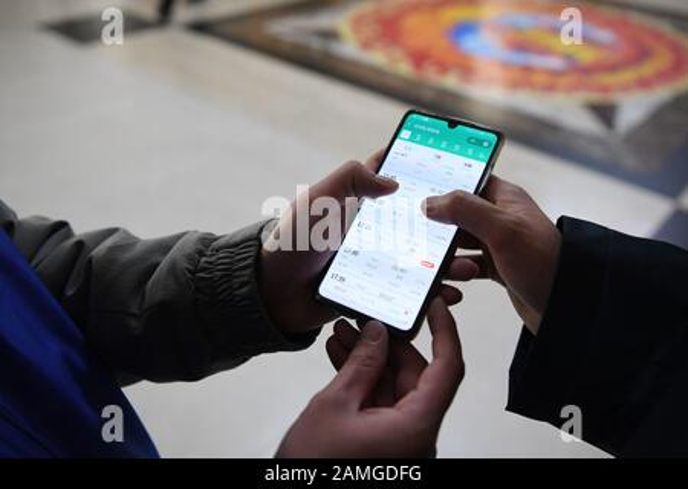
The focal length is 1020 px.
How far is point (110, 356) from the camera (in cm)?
62.5
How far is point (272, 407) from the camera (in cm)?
92.9
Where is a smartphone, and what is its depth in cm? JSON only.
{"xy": [399, 226], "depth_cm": 69.4}
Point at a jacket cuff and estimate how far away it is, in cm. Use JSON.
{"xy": [561, 326], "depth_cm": 59.5}
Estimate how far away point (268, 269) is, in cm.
64.1
